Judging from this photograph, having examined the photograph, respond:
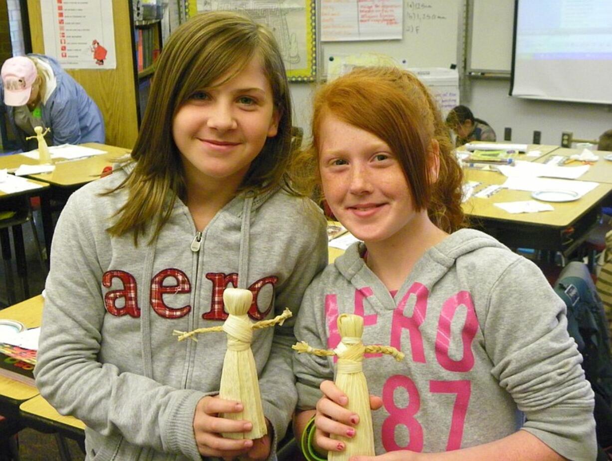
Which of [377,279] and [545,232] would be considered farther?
[545,232]

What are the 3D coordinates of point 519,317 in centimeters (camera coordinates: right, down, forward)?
(33, 13, 100)

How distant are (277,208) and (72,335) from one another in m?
0.42

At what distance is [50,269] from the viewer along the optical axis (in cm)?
118

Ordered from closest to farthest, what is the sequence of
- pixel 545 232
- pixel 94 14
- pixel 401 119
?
pixel 401 119 < pixel 545 232 < pixel 94 14

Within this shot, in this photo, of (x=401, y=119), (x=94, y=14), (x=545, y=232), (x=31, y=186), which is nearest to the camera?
(x=401, y=119)

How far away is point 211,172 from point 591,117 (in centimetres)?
510

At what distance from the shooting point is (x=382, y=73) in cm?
113

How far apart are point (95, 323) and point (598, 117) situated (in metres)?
5.23

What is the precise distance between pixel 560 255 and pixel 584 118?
183cm

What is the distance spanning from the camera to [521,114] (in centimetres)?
579

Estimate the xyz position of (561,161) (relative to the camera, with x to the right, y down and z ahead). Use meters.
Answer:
(1.51, -0.41, 3.88)

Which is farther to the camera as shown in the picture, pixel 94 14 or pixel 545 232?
pixel 94 14

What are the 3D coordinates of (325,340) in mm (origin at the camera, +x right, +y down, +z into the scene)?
(34, 193, 1155)

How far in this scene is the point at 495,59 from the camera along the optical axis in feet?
18.8

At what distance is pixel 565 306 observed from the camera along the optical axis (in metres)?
1.05

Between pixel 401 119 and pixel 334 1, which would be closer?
pixel 401 119

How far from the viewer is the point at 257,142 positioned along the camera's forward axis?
3.77 ft

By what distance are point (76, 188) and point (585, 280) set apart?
2762 millimetres

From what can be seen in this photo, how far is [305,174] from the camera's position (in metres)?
1.25

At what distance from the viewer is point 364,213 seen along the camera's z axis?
1072 mm

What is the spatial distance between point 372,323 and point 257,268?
0.23 m

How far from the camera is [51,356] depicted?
3.66 feet
